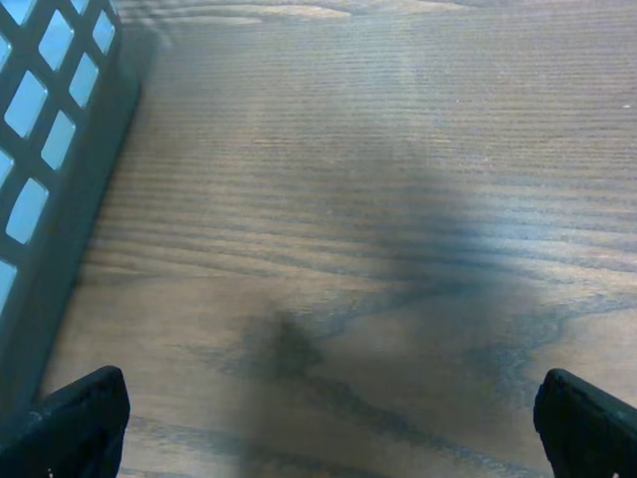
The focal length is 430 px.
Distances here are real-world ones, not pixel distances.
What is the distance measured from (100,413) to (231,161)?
0.525 feet

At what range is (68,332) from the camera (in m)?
0.202

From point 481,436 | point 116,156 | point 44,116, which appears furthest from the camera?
point 116,156

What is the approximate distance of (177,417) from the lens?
0.177 metres

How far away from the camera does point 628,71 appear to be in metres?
0.219

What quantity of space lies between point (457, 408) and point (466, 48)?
19.3cm

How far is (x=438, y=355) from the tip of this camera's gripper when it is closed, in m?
0.092

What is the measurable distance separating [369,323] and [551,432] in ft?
0.323

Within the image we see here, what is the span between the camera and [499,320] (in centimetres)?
17.5

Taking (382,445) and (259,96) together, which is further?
(259,96)

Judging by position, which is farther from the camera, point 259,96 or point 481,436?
point 259,96

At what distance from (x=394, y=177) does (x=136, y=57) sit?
19.1 cm

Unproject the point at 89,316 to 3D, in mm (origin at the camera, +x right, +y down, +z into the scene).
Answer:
(-107, 36, 203)

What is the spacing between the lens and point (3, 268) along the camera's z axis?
165mm

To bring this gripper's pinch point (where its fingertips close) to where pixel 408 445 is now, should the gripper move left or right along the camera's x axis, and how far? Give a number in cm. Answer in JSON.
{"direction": "right", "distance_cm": 3.3}

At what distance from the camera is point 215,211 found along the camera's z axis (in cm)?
21.8

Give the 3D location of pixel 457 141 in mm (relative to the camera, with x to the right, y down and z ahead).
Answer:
(70, -49, 215)

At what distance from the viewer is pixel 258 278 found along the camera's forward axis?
0.653ft

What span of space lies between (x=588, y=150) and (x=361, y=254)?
0.396 feet

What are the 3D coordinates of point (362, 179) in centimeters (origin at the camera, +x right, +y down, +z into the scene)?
(2.2, -2.9, 21.4)

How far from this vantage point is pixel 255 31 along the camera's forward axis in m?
0.274

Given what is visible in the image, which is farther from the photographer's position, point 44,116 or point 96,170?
point 96,170

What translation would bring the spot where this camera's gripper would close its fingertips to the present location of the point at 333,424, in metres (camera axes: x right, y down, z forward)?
(0.005, 0.038, 0.072)

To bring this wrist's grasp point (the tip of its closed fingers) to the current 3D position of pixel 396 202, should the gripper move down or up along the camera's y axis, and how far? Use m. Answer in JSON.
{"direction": "up", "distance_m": 0.051}

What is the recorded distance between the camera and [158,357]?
0.622 ft

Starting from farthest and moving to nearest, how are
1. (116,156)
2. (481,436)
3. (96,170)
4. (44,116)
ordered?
1. (116,156)
2. (96,170)
3. (44,116)
4. (481,436)

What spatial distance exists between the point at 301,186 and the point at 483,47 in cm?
13.3
